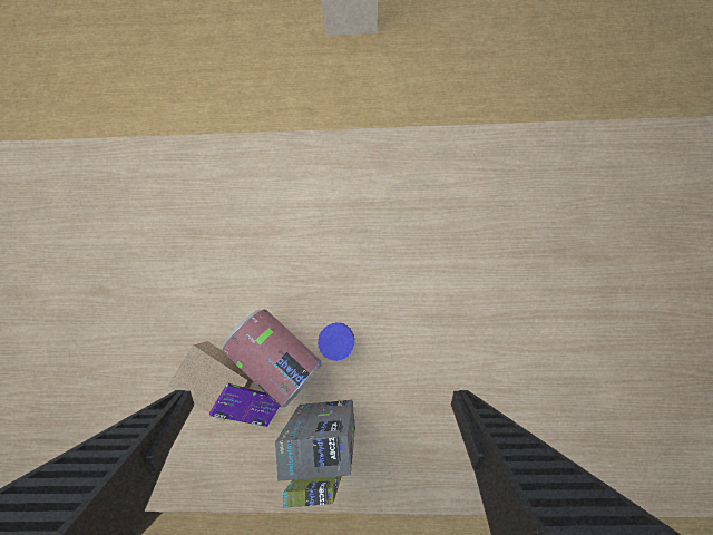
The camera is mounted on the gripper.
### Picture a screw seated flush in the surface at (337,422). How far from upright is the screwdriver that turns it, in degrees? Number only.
90

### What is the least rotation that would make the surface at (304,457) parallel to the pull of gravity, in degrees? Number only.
90

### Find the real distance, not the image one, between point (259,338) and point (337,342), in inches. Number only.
4.0

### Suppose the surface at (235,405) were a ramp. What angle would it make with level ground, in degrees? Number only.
39

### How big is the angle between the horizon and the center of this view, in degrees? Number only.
84

